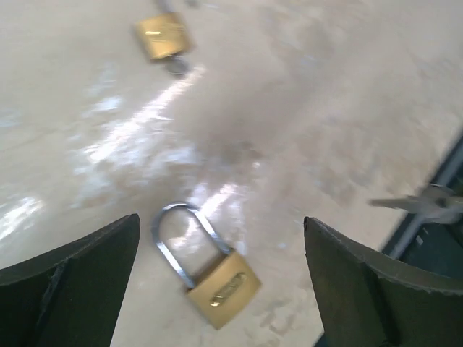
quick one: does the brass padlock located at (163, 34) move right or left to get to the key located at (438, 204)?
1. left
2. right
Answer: 2. right
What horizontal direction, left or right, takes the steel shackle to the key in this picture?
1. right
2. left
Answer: 1. right
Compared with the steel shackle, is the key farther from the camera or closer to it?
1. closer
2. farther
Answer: 1. closer
